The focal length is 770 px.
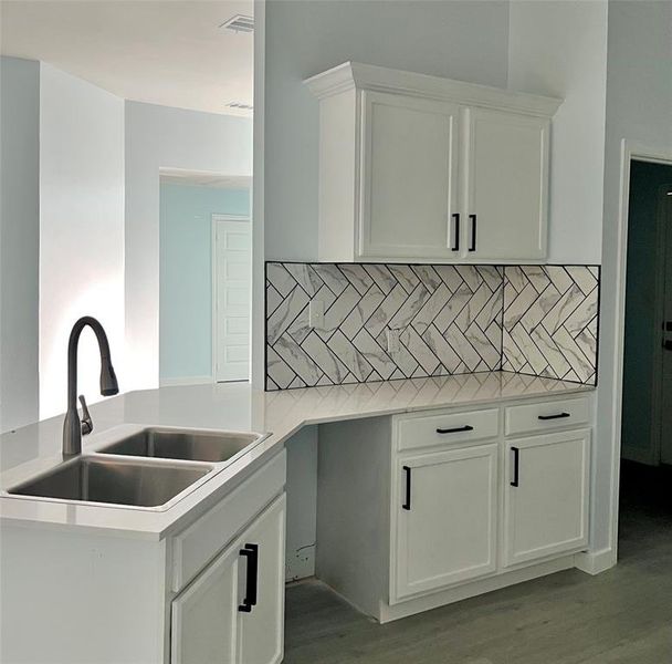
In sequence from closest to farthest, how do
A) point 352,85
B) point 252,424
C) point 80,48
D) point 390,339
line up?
1. point 252,424
2. point 352,85
3. point 390,339
4. point 80,48

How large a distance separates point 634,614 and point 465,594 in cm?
67

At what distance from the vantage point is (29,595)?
1647 millimetres

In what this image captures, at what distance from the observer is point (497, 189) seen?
11.4 ft

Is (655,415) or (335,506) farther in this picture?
(655,415)

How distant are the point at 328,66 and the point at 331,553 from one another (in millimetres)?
2111

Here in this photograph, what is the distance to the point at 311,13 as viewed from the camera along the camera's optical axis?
3.33 m

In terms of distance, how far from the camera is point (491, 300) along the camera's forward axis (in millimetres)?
3969

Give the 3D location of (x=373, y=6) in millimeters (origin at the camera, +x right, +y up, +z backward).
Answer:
(168, 1474, -3502)

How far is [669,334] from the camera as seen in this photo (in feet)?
17.7

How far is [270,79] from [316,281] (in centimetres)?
87

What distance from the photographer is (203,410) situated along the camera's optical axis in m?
2.80

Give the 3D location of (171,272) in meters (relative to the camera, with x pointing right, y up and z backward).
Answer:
(-1.85, 0.67, -8.70)

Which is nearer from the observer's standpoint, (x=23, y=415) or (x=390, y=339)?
(x=390, y=339)

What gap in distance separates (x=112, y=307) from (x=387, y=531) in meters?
4.40

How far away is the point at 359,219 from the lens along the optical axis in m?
3.10

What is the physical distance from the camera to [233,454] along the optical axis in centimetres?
241

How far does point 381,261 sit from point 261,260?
0.50 metres

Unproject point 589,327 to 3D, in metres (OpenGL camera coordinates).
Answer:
(1.17, 0.02, -3.55)

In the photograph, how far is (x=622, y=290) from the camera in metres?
3.58

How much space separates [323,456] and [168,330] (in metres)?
5.69

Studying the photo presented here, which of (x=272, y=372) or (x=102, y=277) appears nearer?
(x=272, y=372)

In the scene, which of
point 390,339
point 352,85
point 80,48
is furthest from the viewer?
point 80,48
